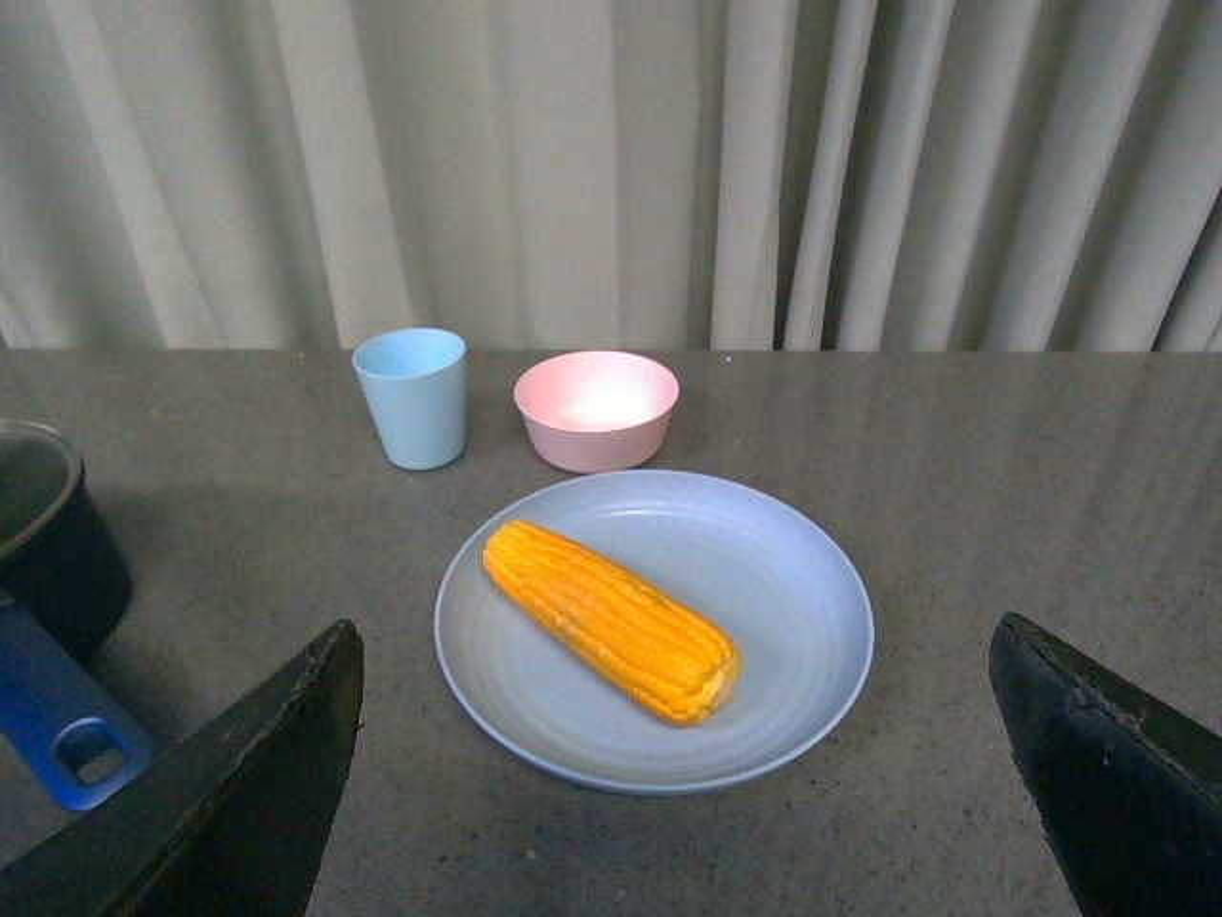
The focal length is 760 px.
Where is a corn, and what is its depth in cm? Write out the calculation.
Pixel: (663, 654)
Edge pixels: (581, 657), (640, 577)
Apparent size = √((640 − 581)² + (657 − 577)²) = 99 px
Actual size ≈ 4.9 cm
Distance = focal length × actual size ÷ apparent size = 760 × 4.9 ÷ 99 = 37.6 cm
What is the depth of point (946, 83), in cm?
58.5
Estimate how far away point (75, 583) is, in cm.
40.1
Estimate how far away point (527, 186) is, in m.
0.642
